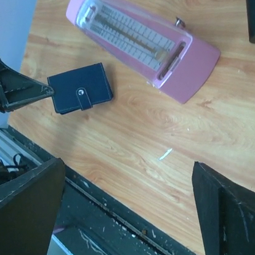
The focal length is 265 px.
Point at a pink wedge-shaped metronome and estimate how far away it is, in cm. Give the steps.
Location: (144, 42)
Endpoints: (121, 61), (156, 15)
Span in the image = √((156 - 121)² + (61 - 15)²) = 58 px
Real span ≈ 6.6 cm
Depth = focal length · real span / span in the image = 265 · 6.6 / 58 = 30.2 cm
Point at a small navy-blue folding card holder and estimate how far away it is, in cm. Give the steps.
Location: (64, 92)
Endpoints: (52, 96), (108, 81)
Span in the image = √((108 - 52)² + (96 - 81)²) = 58 px
Real span ≈ 10.4 cm
Depth = focal length · real span / span in the image = 265 · 10.4 / 58 = 47.5 cm
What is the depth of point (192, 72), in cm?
35.8
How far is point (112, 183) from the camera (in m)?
0.48
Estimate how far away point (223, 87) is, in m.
0.36
